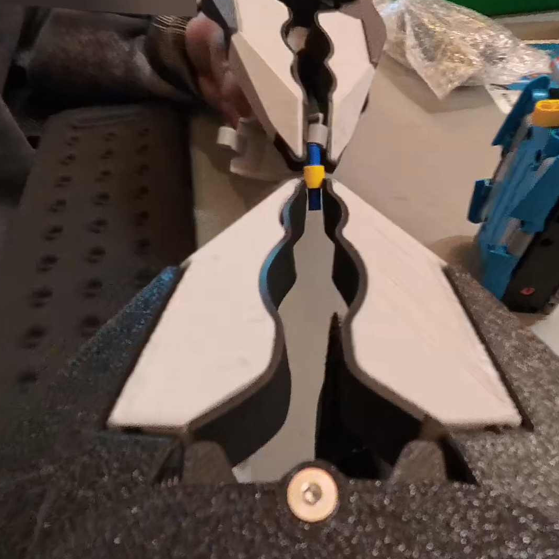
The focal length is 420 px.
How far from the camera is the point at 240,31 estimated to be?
0.530 feet

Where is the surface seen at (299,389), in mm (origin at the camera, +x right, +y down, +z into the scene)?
(11, 50, 211)

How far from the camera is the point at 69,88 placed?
0.32 metres

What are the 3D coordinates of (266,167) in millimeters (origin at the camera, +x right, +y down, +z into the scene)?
(-5, -48, 169)

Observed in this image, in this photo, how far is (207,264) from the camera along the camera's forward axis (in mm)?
98

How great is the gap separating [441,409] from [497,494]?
13 mm

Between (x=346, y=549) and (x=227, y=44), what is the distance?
0.577ft

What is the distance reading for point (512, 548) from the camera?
0.05m

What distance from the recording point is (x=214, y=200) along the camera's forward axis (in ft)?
0.93

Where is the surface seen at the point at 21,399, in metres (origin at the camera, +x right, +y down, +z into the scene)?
(-0.106, 0.047, 0.194)

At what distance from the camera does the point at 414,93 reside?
1.148 feet

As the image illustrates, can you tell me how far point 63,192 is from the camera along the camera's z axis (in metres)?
0.26

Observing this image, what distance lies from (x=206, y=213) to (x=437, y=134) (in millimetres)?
194

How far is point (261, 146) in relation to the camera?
0.565 feet

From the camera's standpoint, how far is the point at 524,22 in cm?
42.2

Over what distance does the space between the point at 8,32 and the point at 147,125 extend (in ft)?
0.39
